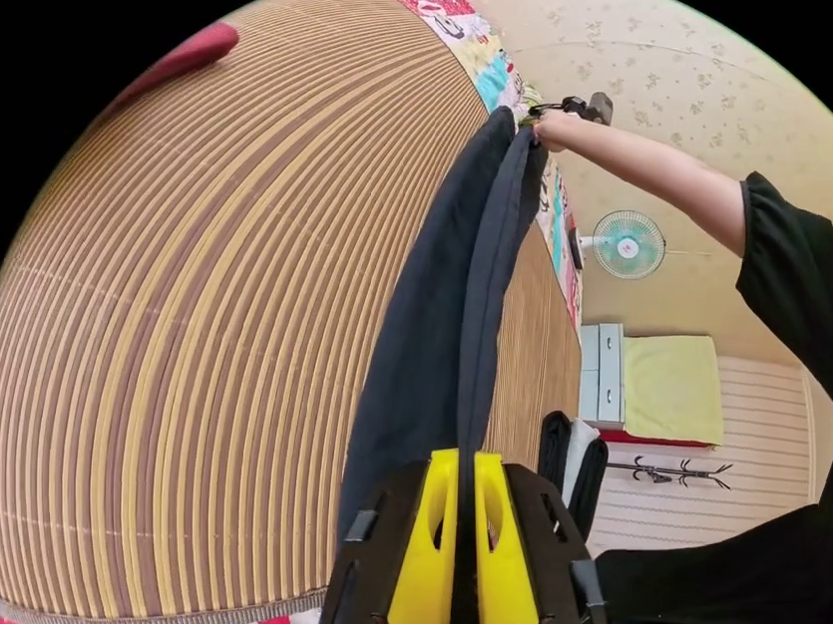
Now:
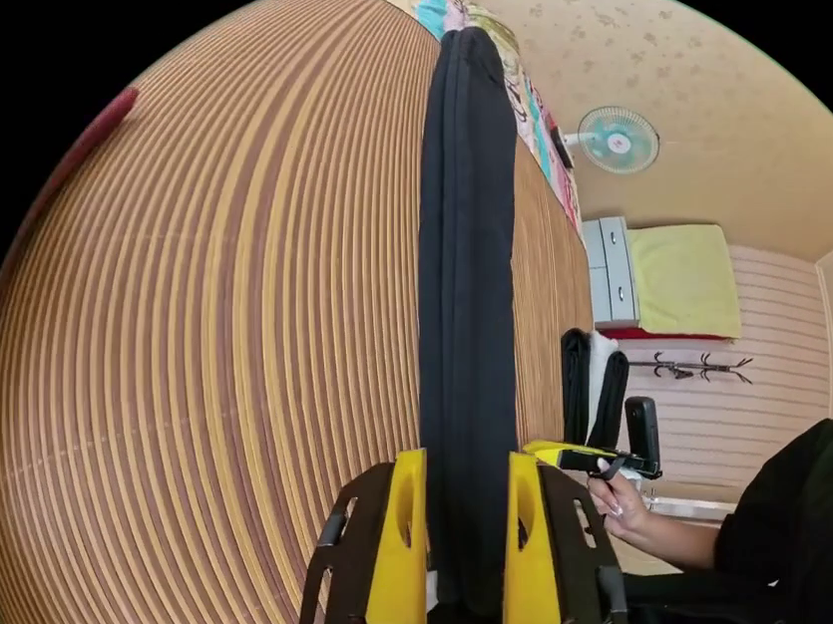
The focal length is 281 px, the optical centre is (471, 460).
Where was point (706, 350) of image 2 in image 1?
[687, 456]
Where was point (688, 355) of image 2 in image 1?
[668, 460]
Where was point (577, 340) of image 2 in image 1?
[559, 423]
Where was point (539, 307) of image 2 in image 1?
[524, 380]
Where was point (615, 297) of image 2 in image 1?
[603, 399]
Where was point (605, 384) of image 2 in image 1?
[581, 472]
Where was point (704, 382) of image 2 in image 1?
[682, 487]
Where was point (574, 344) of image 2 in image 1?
[555, 427]
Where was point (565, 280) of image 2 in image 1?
[555, 366]
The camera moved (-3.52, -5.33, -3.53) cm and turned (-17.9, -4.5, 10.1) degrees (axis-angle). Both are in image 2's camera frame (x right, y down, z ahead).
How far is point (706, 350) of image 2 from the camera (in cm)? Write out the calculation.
In image 1: (687, 456)
Lens distortion: too large to triangulate
Estimated depth ~ 207.6 cm
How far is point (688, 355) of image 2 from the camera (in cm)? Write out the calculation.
In image 1: (668, 460)
Lens distortion: too large to triangulate
Estimated depth ~ 218.3 cm
